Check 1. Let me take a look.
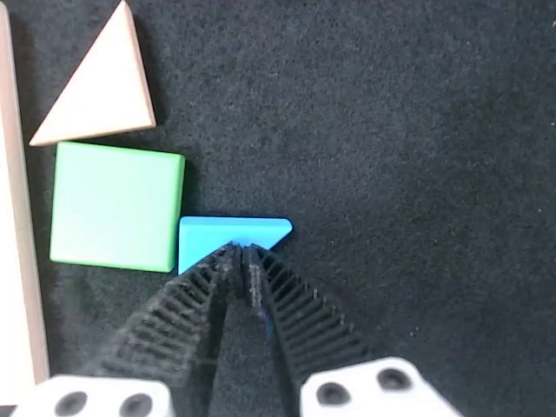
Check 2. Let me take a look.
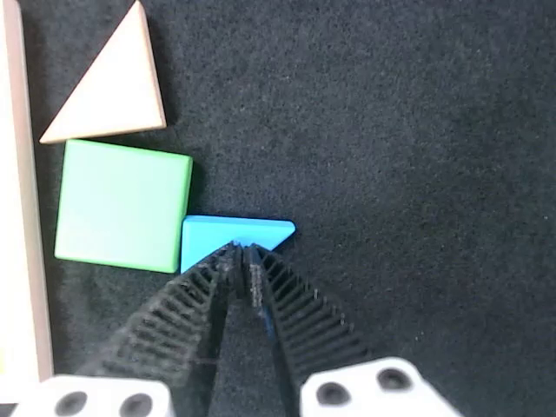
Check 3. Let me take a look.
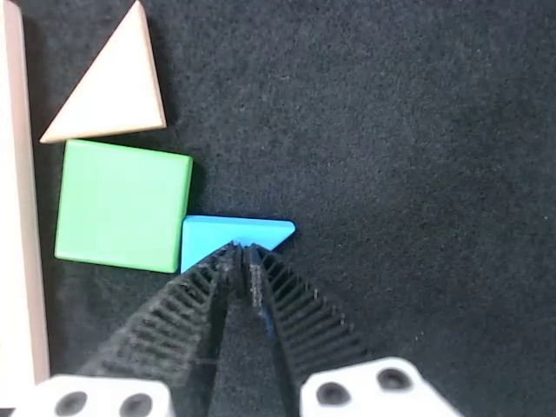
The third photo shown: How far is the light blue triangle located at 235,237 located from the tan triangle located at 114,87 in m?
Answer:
0.058 m.
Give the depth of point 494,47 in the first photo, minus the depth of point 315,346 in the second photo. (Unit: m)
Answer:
0.041 m.
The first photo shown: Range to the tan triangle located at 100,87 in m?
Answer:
0.118 m.
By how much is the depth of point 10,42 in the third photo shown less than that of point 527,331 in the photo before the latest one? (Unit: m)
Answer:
0.025 m.
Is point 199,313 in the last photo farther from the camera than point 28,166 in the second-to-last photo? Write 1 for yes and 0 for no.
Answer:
0
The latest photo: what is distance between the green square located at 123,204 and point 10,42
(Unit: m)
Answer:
0.059 m.
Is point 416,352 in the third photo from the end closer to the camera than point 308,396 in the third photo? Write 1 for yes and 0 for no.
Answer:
0
